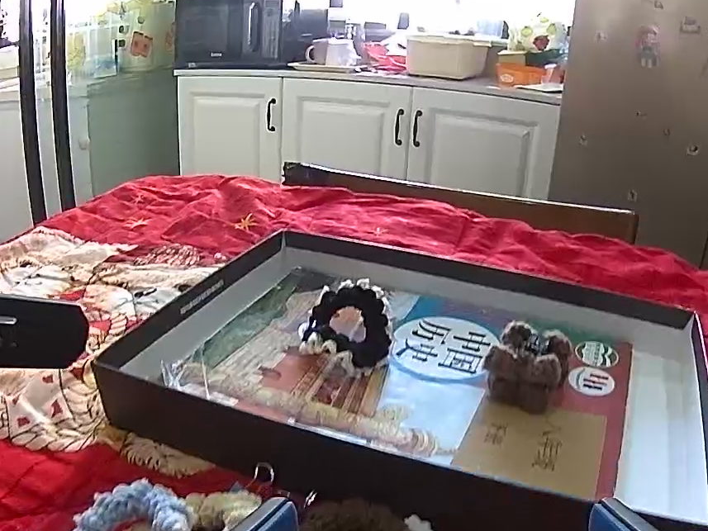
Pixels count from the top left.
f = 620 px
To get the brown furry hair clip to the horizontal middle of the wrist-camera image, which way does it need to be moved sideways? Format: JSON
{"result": "left"}

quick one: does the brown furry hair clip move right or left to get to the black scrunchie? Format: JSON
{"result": "left"}

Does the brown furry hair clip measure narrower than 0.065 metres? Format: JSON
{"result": true}

